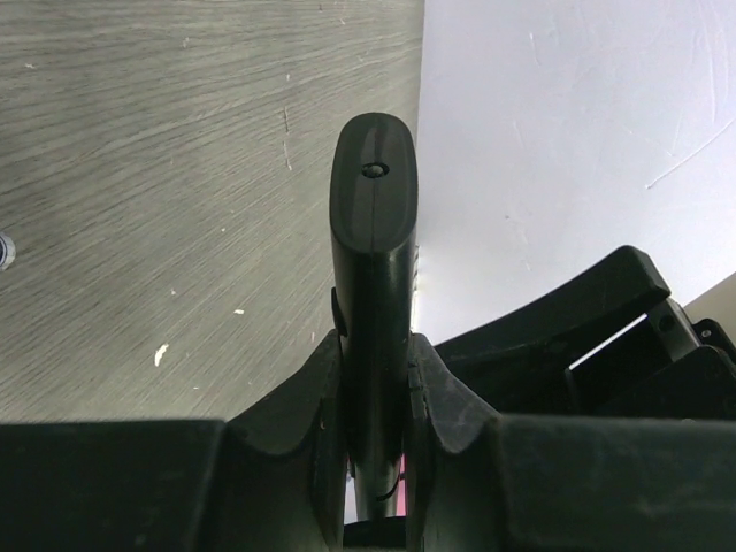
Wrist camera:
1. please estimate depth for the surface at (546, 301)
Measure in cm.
The surface at (546, 301) sits about 18.2 centimetres away.
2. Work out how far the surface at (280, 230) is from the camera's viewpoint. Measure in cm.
Close to 31.2 centimetres.
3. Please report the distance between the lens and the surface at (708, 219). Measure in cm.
Approximately 62.9 centimetres.
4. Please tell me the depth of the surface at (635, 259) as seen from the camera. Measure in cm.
Approximately 16.9 centimetres.
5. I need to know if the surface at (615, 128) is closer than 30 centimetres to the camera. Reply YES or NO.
NO
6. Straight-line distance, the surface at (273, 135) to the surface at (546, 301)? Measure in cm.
About 18.2 centimetres apart.
